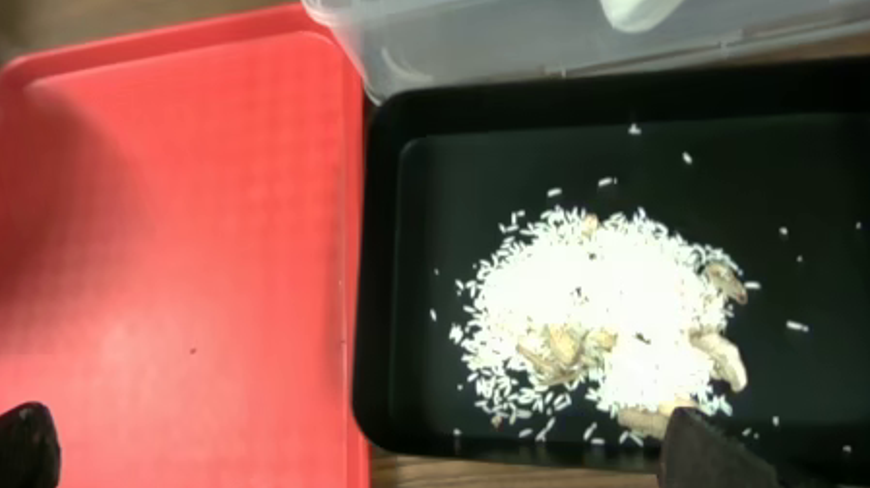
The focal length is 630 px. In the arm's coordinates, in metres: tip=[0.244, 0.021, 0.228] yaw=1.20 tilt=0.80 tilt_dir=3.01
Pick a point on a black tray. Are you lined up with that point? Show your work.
Black tray: at (832, 146)
Spot straight below the gripper: (475, 434)
Gap right in the picture ≈ 0.186 m
Gap up in the picture ≈ 0.135 m
Picture right, in the arm's axes = (cos(yaw), sin(yaw)) = (cos(1.20), sin(1.20)) = (0.362, 0.932)
Picture up, in the arm's axes = (-sin(yaw), cos(yaw)) = (-0.932, 0.362)
Move = gap right × picture right + gap up × picture up = 0.186 × (0.362, 0.932) + 0.135 × (-0.932, 0.362) = (-0.058, 0.222) m
Goal = tip + move = (0.244, 0.021) + (-0.058, 0.222) = (0.186, 0.243) m
Distance to move = √((-0.058)² + 0.222²) = 0.229 m
Lined up (within 0.02 m)? 0.229 ≥ 0.02, so no
